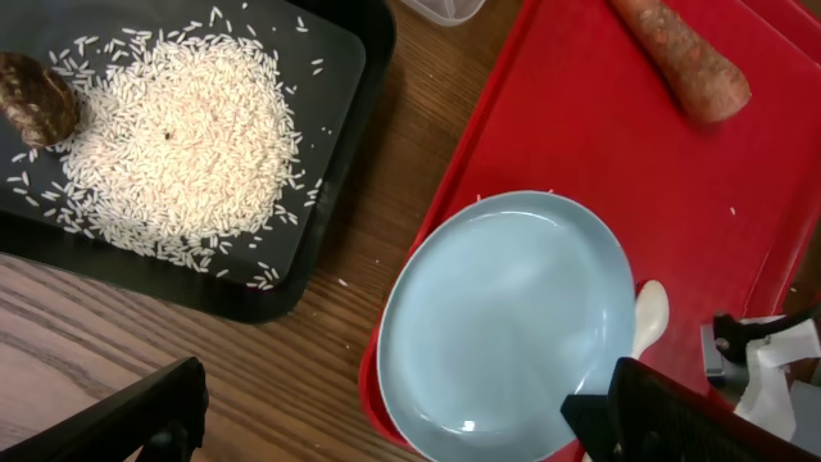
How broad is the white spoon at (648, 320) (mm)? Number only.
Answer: 23
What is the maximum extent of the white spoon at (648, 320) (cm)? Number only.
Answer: 4.9
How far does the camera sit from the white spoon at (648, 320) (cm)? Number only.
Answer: 31.1
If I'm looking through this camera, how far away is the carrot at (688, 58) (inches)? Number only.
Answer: 11.0
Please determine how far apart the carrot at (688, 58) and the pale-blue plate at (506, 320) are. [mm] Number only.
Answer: 216
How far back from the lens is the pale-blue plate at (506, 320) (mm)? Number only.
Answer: 288
